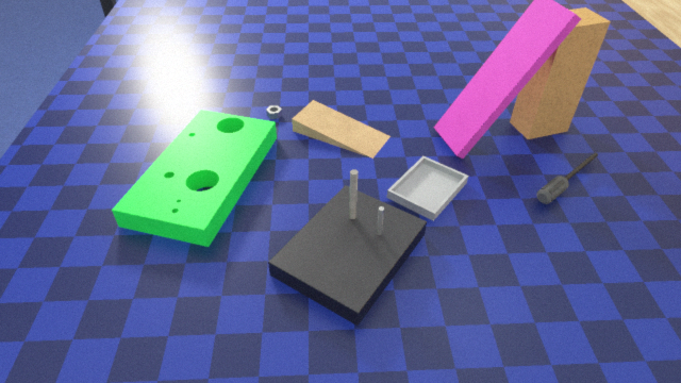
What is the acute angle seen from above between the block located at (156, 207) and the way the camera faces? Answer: 15°
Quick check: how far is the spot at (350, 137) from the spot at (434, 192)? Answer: 14.4 cm
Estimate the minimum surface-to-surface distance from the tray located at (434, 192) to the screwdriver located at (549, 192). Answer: 8.1 cm
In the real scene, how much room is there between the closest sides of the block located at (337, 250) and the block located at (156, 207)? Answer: 7.9 cm
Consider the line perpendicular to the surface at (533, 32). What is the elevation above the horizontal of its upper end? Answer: 34°
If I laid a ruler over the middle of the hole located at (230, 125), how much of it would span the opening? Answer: 3.6 cm
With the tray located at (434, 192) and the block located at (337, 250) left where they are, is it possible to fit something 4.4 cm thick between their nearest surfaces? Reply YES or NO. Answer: NO
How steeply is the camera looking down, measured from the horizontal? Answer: 42°
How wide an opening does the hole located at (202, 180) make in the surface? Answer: 3.8 cm
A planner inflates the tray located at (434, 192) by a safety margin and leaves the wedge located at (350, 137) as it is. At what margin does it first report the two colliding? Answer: 5.6 cm
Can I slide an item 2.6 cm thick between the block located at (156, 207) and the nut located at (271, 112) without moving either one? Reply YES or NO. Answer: YES
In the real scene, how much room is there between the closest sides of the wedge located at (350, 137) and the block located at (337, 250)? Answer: 8.5 cm
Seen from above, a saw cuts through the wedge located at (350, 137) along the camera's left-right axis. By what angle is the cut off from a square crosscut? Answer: 62°
